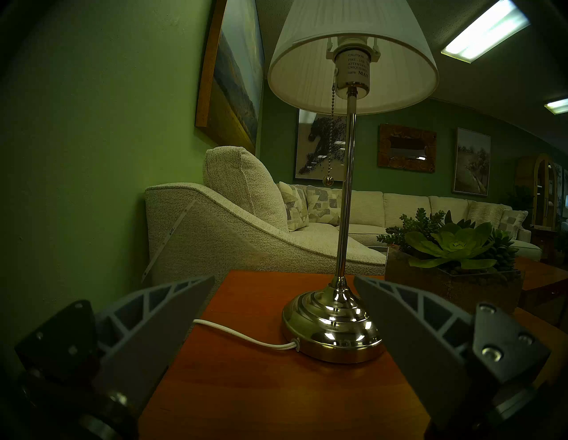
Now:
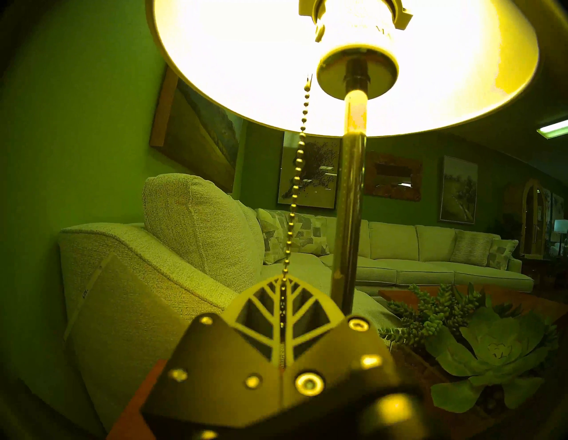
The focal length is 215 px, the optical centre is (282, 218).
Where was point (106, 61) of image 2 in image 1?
[164, 58]
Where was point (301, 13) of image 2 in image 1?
[327, 58]
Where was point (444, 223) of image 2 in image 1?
[457, 194]
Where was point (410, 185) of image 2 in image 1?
[424, 157]
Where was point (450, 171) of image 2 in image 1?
[463, 143]
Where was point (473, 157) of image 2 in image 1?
[486, 130]
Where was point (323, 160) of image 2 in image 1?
[338, 135]
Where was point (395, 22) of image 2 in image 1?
[371, 60]
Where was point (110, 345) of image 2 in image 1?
[190, 267]
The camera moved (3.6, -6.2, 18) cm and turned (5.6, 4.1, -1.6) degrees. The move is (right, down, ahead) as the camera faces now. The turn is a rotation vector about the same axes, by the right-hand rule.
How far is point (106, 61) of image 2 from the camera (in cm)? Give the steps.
Same point in image 1: (164, 58)
Lens distortion: too large to triangulate
Depth ≈ 39.7 cm
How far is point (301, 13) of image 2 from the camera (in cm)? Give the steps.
Same point in image 1: (327, 58)
Lens distortion: too large to triangulate
Depth ≈ 11.6 cm
